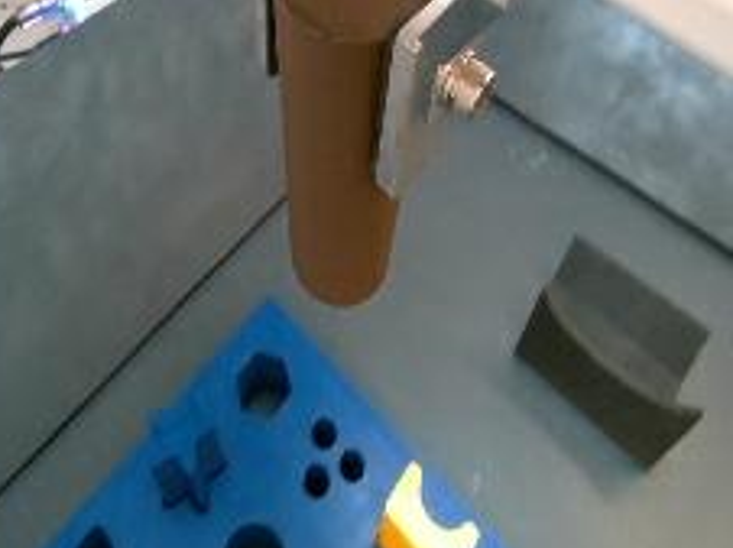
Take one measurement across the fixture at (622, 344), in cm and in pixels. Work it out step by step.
Real size ≈ 11.2 cm
Edge pixels: (571, 401), (663, 300)
Size in the image = sqrt((663 - 571)^2 + (401 - 300)^2) = 137 px
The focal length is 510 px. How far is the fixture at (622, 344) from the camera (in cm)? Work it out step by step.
Depth = focal length * real size / size in the image = 510 * 11.2 / 137 = 41.7 cm
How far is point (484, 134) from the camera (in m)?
0.61
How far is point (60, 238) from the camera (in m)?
0.42
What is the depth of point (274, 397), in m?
0.44
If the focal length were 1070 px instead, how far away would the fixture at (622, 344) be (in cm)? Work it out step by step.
Depth = focal length * real size / size in the image = 1070 * 11.2 / 137 = 87.5 cm
